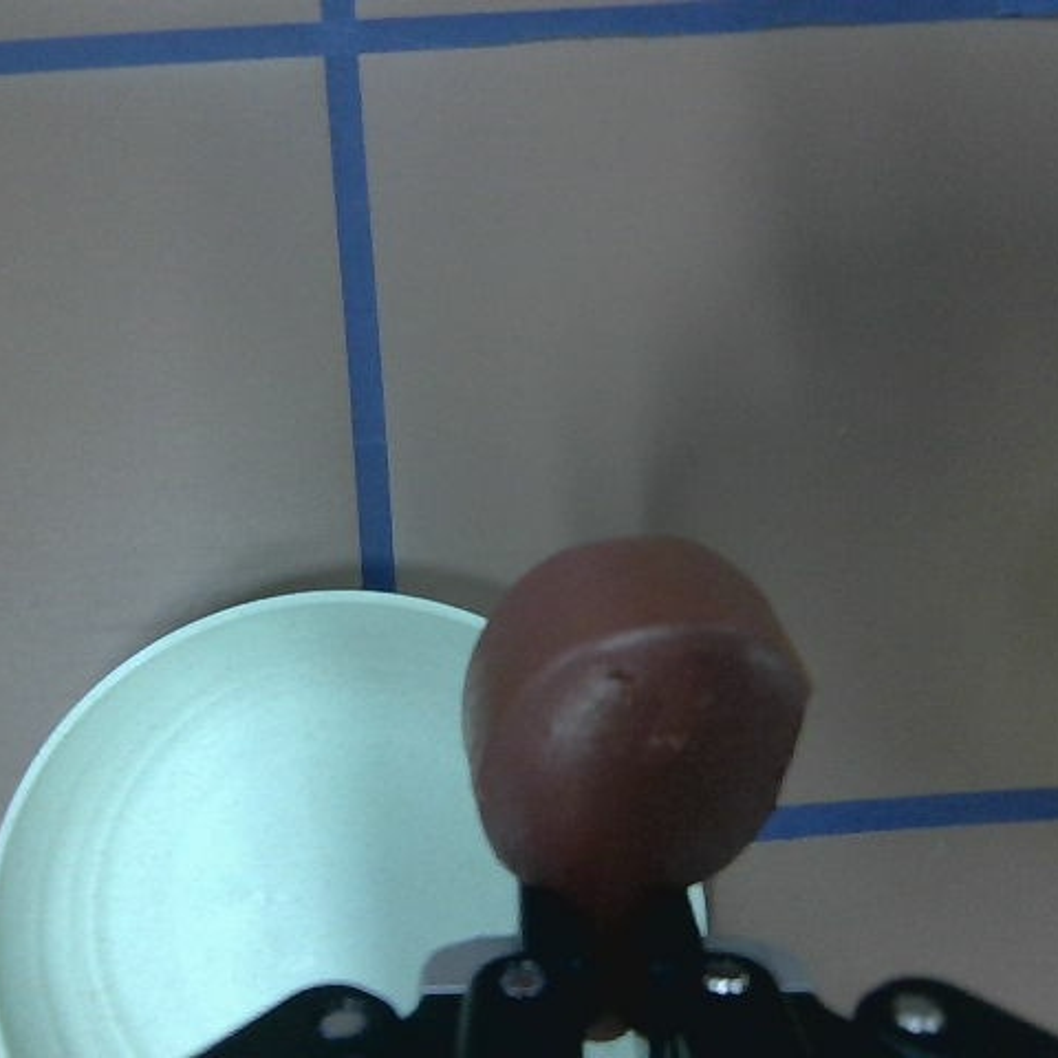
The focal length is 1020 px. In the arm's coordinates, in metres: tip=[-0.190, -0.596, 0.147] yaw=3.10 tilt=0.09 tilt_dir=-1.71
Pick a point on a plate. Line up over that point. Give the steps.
Plate: pixel (245, 827)
Going straight down, the gripper lands at: (591, 898)
Gap right in the image ~ -0.091 m
Gap up in the image ~ -0.032 m, after correcting for the viewing angle (in raw pixels, the point is above the landing spot)
Image right, in the arm's axes = (cos(yaw), sin(yaw)) = (cos(3.10), sin(3.10)) = (-0.999, 0.042)
Image up, in the arm's axes = (-sin(yaw), cos(yaw)) = (-0.042, -0.999)
Move = gap right * image right + gap up * image up = -0.091 * (-0.999, 0.042) + (-0.032) * (-0.042, -0.999) = (0.092, 0.028) m
Target = tip + move = (-0.190, -0.596) + (0.092, 0.028) = (-0.098, -0.568) m
Length of the move = sqrt(0.092**2 + 0.028**2) = 0.096 m
Already lined up (within 0.02 m)? 0.096 >= 0.02, so no
